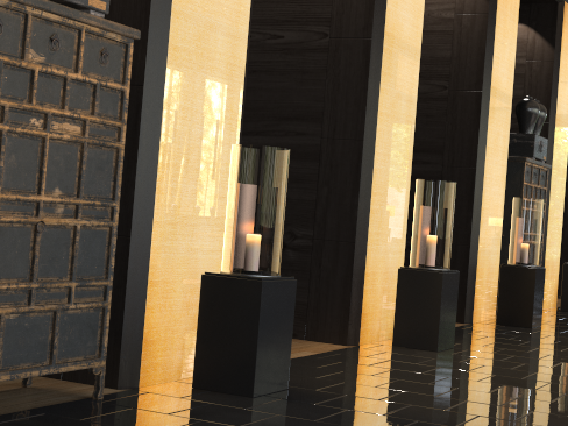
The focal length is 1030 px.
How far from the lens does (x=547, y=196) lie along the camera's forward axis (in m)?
13.5

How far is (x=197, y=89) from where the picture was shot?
6104 millimetres

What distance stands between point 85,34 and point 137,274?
138cm

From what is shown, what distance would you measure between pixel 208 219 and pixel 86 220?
3.94 feet

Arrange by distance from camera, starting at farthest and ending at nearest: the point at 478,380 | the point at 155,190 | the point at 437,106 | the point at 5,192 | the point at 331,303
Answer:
the point at 437,106 → the point at 331,303 → the point at 478,380 → the point at 155,190 → the point at 5,192

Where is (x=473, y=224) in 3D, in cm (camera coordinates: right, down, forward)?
(203, 12, 1092)

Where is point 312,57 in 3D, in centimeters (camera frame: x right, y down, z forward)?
(24, -130, 859)

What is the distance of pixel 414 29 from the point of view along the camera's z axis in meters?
8.98

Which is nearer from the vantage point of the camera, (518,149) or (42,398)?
(42,398)

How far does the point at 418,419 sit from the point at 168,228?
5.82ft

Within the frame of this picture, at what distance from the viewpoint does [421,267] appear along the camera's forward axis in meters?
8.44

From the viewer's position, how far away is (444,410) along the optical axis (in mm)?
5728

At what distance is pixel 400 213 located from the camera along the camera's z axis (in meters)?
9.00

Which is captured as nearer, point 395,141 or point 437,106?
point 395,141

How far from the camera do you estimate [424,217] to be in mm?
8444

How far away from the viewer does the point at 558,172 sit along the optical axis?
13864 mm

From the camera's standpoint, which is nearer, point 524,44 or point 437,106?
point 437,106

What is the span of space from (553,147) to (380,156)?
5796 millimetres

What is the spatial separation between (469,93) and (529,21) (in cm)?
326

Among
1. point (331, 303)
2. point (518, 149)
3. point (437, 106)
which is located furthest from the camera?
point (518, 149)

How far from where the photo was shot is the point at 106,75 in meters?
5.31

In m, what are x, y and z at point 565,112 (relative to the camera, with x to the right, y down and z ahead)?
(3.89, -1.40, 13.98)

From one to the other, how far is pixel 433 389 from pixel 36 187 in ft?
9.31
